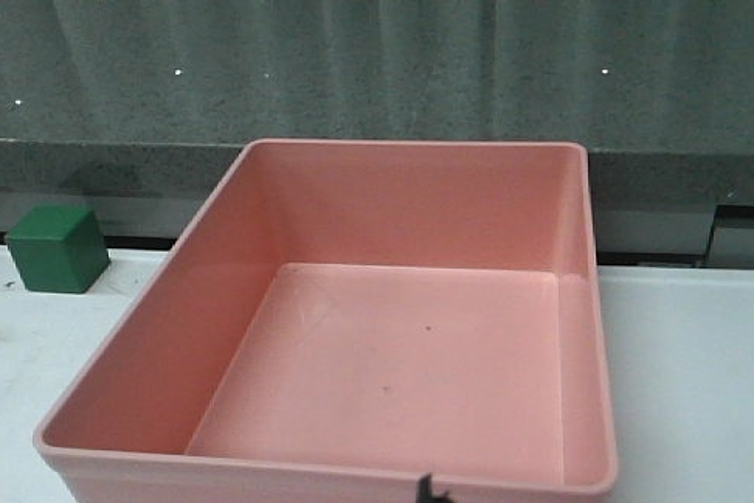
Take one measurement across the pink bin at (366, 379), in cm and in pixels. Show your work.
Real size: about 23.7 cm
Edge pixels: (80, 376), (609, 383)
Size in the image = sqrt((609 - 80)^2 + (383 - 376)^2) = 529 px
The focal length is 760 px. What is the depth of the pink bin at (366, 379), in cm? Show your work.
Depth = focal length * real size / size in the image = 760 * 23.7 / 529 = 34.0 cm
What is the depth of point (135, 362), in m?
0.39
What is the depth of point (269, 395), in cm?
48.5
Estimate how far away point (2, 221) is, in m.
0.66
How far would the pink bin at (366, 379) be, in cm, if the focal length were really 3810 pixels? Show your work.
Depth = focal length * real size / size in the image = 3810 * 23.7 / 529 = 170.7 cm
